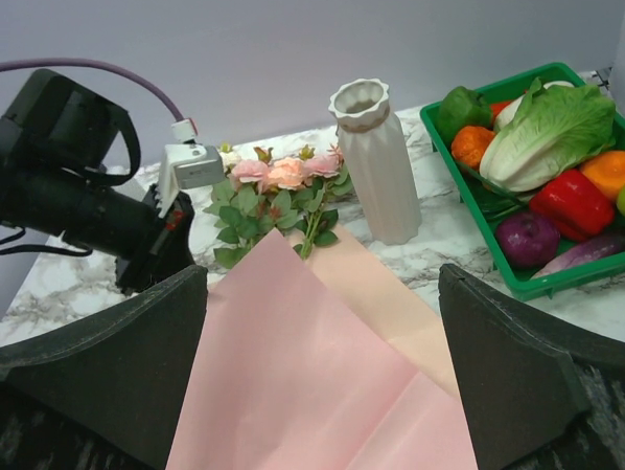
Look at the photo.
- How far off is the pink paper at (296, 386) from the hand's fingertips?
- 42.3 cm
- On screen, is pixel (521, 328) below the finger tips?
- yes
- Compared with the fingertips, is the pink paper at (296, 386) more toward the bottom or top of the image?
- bottom
